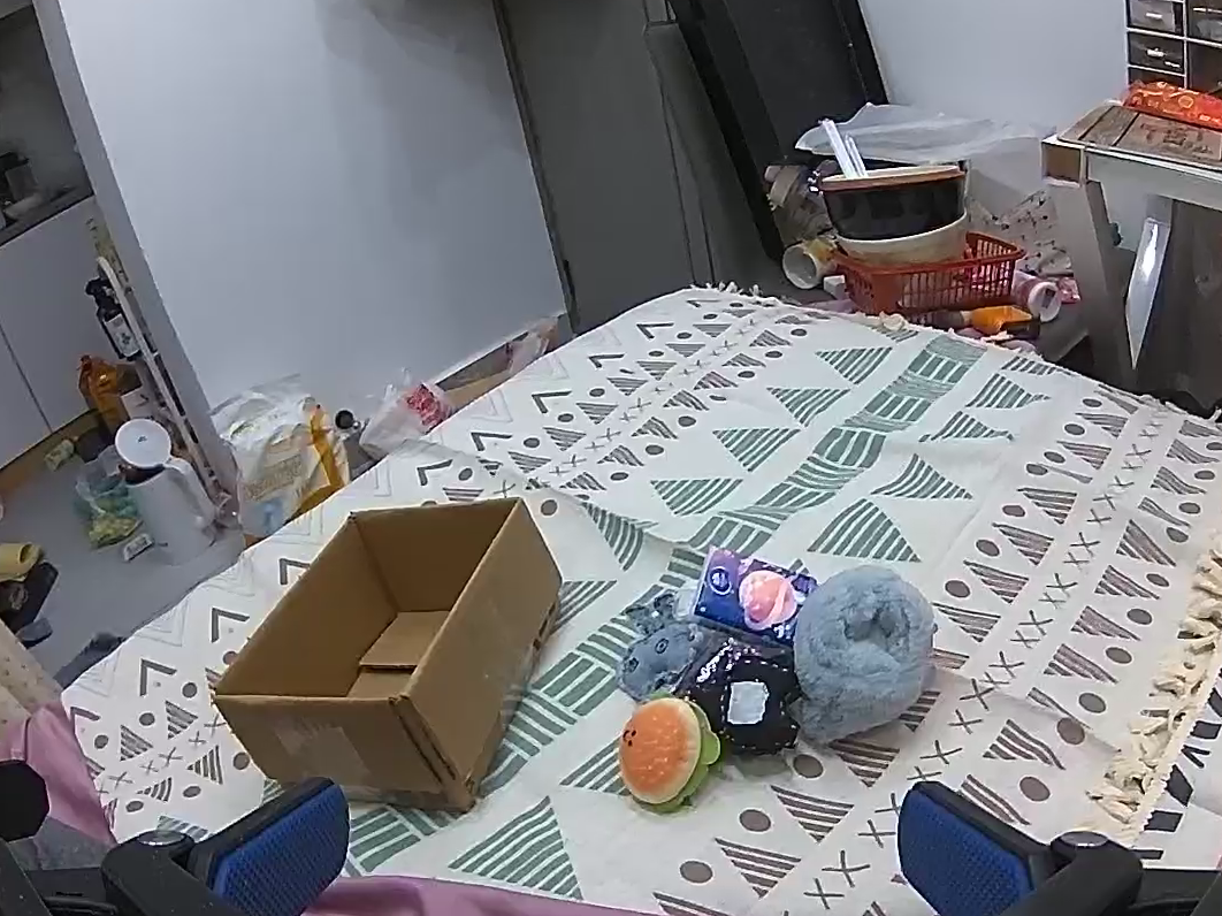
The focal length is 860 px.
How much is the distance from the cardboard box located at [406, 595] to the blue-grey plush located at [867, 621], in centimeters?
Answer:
35.9 centimeters
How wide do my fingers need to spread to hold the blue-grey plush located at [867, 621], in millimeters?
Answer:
75 millimeters
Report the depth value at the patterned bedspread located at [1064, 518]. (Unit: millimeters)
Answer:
561 millimeters
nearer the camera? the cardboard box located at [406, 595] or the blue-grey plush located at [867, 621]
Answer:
the blue-grey plush
